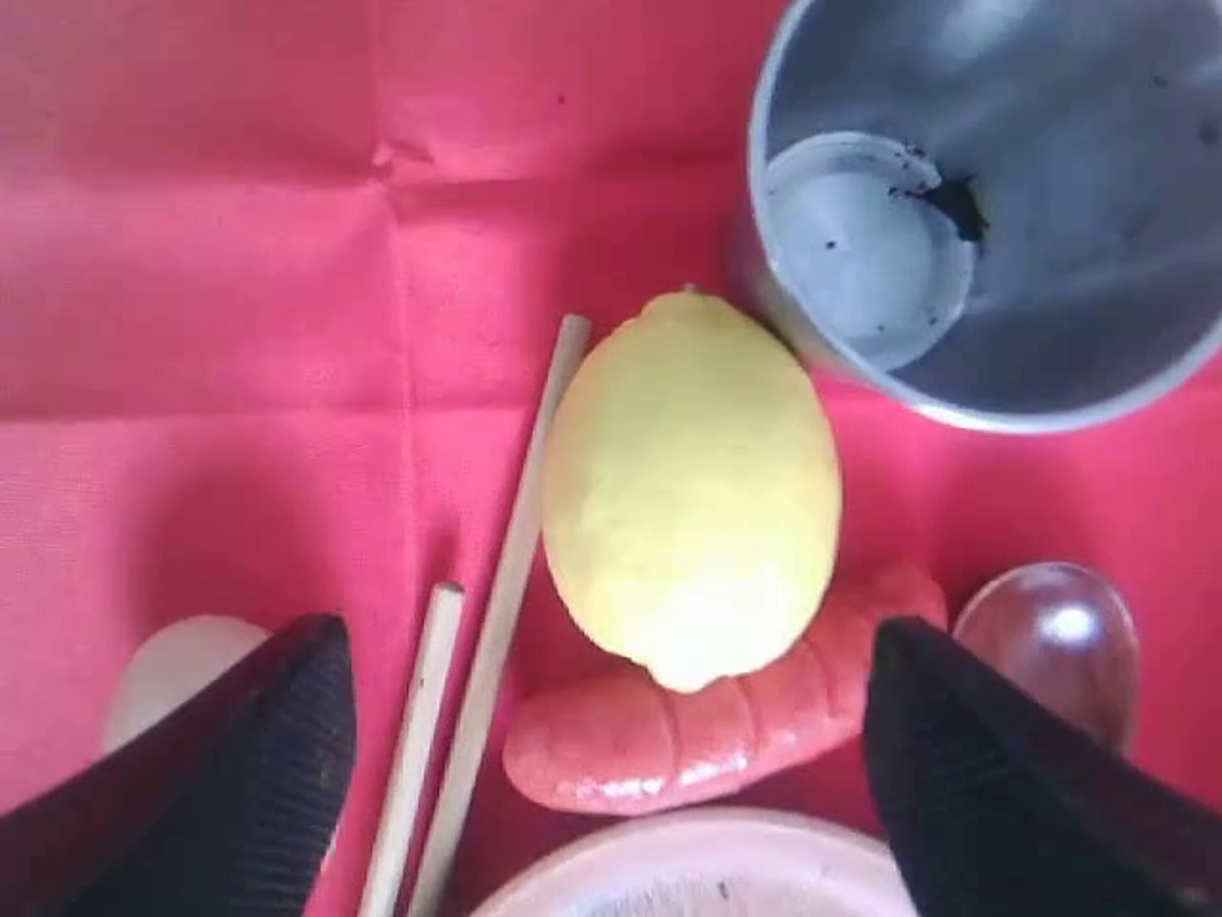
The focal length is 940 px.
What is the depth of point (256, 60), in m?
0.20
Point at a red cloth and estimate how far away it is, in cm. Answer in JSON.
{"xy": [231, 251], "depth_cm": 20.2}
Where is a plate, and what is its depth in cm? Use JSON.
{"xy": [688, 866], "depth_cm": 19.3}
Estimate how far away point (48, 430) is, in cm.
19.8
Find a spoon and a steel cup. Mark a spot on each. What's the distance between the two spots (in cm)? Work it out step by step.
Spoon: pixel (1049, 640), depth: about 20.7 cm
Steel cup: pixel (993, 213), depth: about 20.1 cm
Gap in the image plane: about 9.3 cm
Depth gap = 20.7 - 20.1 = 0.6 cm
Straight-line distance = sqrt(gap in the image plane^2 + depth gap^2) = sqrt(9.3^2 + 0.6^2) = 9.3 cm
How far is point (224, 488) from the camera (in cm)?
20.1
